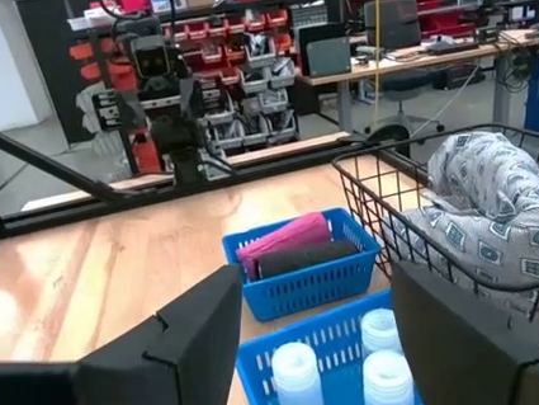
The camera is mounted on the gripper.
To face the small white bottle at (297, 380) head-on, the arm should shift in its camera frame down.
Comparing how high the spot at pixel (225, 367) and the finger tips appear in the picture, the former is lower.
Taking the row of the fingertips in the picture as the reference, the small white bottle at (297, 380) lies below it.
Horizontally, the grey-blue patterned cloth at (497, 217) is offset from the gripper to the right.
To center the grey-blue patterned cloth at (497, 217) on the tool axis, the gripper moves 15.1 cm right and 5.6 cm down.
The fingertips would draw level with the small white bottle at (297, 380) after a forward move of 13.6 cm.
